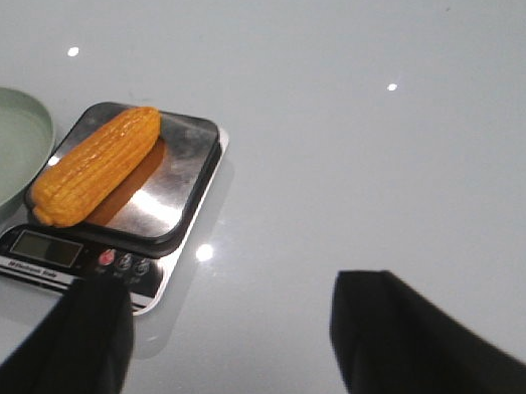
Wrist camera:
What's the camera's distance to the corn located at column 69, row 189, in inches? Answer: 14.2 in
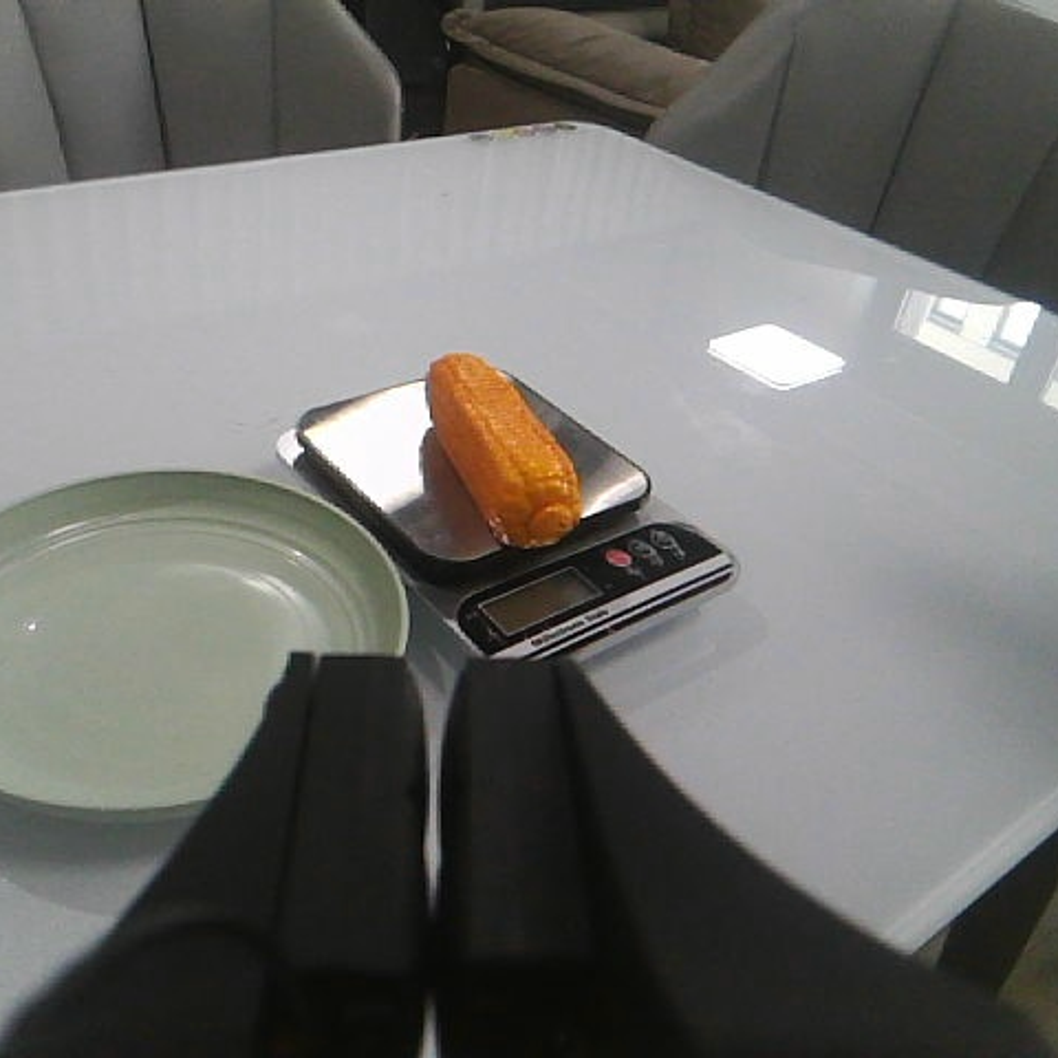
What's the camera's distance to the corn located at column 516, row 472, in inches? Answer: 17.9 in
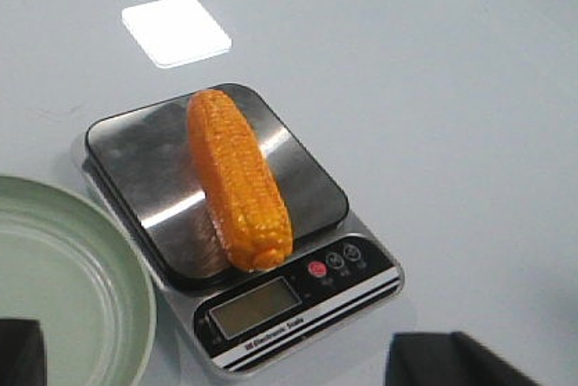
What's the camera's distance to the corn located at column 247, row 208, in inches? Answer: 14.8 in
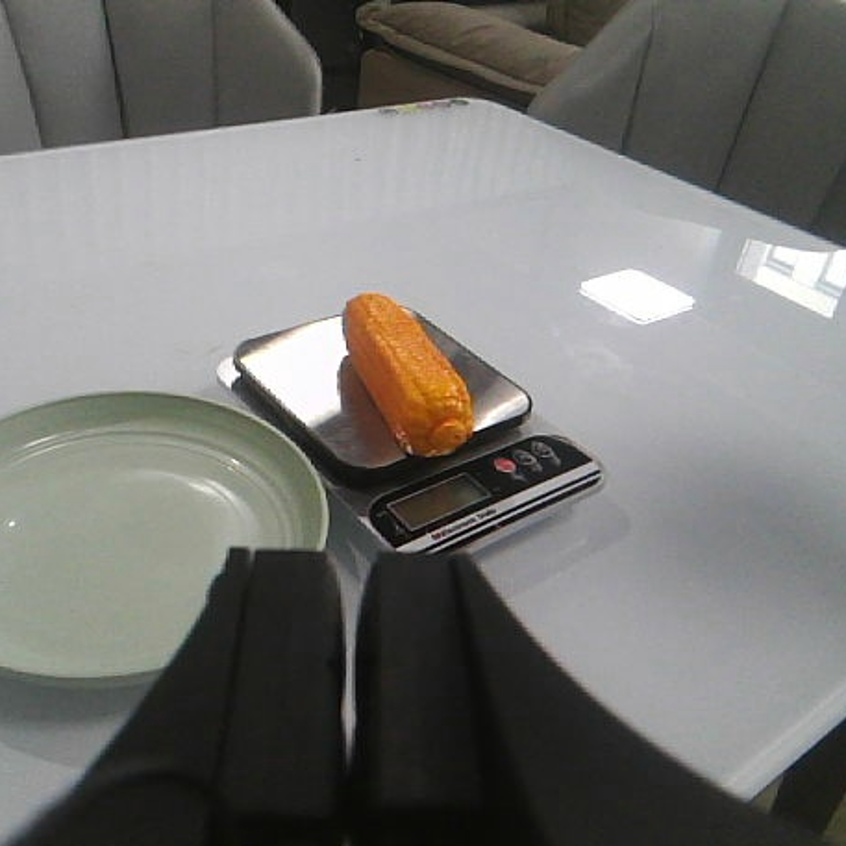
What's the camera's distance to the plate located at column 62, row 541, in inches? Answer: 17.3 in
